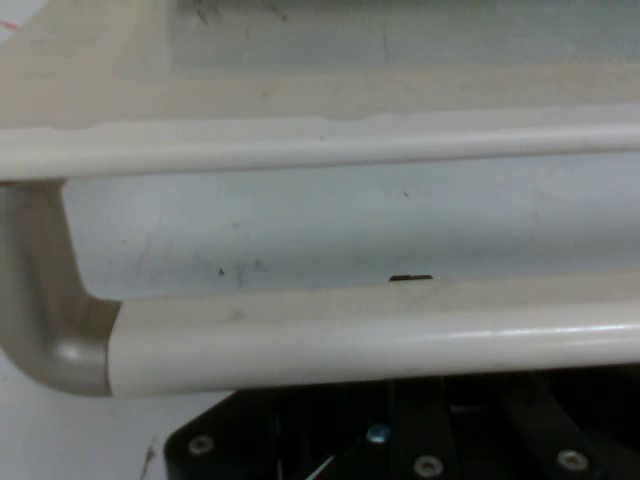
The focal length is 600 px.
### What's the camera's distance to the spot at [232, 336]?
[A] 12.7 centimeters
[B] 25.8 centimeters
A

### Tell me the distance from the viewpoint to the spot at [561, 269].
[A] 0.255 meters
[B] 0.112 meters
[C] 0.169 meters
A

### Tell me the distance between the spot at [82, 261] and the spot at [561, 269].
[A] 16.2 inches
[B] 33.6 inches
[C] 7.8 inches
C

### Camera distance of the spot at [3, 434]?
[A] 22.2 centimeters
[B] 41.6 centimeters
A

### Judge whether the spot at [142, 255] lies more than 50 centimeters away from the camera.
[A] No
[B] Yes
A

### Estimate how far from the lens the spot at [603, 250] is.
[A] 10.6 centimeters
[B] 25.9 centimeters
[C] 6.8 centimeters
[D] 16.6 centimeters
B

